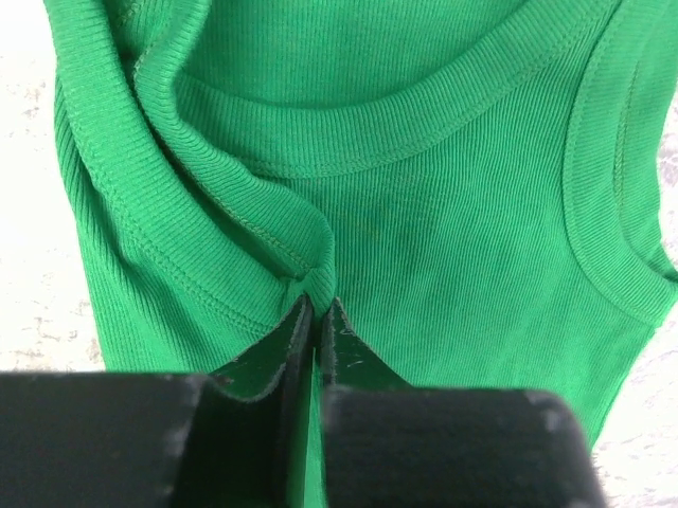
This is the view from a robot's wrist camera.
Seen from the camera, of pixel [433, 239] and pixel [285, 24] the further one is pixel [433, 239].
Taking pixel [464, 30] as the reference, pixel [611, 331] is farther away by 6.7 centimetres.
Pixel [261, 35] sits 13.0 centimetres from the camera.
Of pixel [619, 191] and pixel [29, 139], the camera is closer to pixel [29, 139].
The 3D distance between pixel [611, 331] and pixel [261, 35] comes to 21.4 centimetres.
